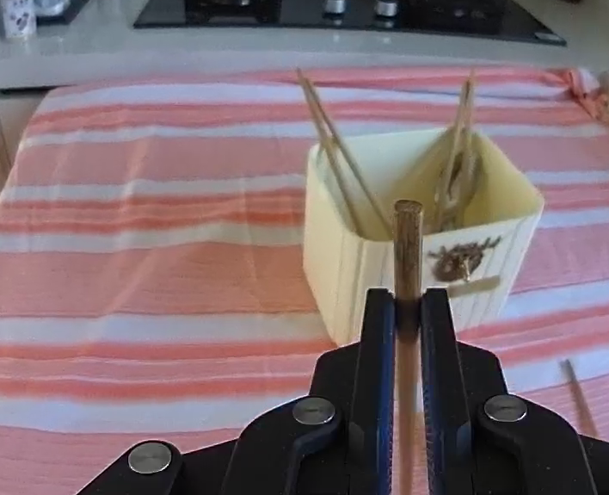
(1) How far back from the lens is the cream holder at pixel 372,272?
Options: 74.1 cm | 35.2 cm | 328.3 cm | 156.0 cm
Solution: 35.2 cm
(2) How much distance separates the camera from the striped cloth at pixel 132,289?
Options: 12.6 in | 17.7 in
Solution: 17.7 in
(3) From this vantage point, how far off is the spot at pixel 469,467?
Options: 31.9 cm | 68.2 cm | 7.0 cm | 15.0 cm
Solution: 7.0 cm
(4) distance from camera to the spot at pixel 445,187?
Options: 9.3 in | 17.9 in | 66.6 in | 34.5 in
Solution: 17.9 in
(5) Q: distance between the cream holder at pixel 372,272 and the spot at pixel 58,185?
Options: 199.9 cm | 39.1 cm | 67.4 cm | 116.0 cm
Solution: 39.1 cm
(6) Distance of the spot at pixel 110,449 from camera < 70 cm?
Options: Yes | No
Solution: Yes
